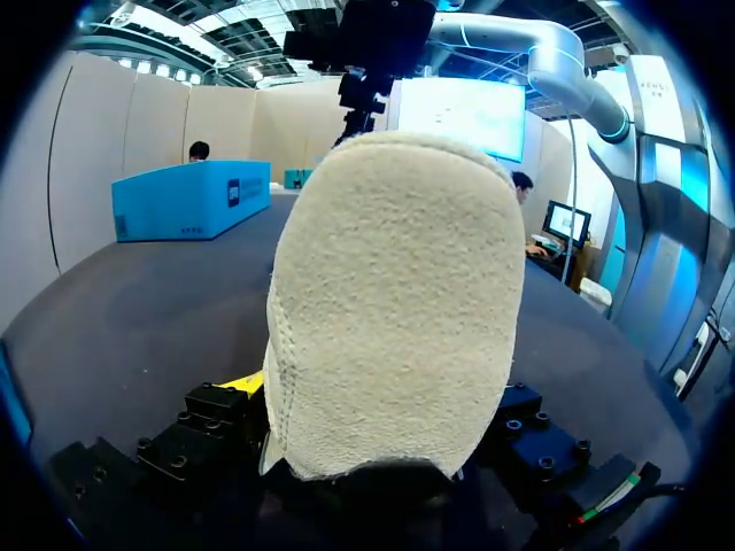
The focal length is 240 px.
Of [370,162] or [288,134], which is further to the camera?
[288,134]

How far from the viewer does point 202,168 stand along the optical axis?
0.302 m

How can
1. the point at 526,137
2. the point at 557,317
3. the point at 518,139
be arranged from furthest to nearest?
the point at 526,137 → the point at 518,139 → the point at 557,317

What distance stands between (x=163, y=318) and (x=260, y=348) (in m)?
0.108

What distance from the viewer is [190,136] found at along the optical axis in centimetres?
162.4

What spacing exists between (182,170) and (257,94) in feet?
8.687

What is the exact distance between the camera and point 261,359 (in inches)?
5.79

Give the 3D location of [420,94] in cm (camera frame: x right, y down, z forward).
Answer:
(46.9, -156.9, 155.7)

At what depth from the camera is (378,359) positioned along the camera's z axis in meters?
0.050

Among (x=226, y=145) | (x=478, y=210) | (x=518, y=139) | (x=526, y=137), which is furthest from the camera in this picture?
(x=226, y=145)

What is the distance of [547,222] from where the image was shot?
203.3 centimetres

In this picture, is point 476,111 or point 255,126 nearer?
point 476,111

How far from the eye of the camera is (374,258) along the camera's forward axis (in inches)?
1.95

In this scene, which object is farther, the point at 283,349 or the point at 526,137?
the point at 526,137

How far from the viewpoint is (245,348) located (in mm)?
155

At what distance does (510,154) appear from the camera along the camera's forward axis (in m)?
1.372

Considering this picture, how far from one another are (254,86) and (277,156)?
114.1 cm

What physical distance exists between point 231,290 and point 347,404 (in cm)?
21.7

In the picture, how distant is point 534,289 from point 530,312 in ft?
0.305

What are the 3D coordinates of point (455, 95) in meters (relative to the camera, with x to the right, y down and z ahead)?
(0.714, -1.470, 1.407)

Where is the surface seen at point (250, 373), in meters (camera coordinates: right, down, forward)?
(-0.073, 0.059, 0.135)

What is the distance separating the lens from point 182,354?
13.3 cm

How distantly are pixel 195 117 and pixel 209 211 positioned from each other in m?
2.416
